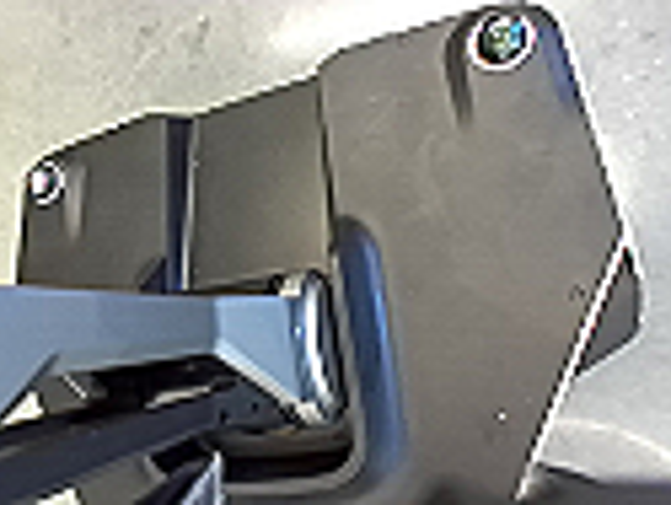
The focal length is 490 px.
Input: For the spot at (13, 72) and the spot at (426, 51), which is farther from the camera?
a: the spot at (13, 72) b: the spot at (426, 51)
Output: a
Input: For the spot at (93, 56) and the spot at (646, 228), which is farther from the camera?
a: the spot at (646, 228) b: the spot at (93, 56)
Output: b
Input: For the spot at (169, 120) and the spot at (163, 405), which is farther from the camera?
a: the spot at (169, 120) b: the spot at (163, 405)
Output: a
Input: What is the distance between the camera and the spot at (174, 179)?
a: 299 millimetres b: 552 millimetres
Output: b
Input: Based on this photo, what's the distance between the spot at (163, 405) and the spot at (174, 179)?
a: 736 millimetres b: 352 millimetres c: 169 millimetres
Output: b
